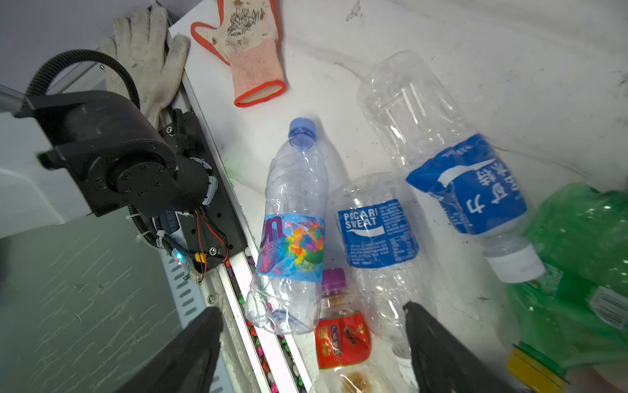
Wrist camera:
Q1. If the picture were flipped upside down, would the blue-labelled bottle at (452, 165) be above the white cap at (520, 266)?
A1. no

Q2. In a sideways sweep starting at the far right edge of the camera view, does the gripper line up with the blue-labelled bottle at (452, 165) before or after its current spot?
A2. before

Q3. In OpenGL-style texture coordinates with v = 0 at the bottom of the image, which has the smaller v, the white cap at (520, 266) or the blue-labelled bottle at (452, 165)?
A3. the white cap

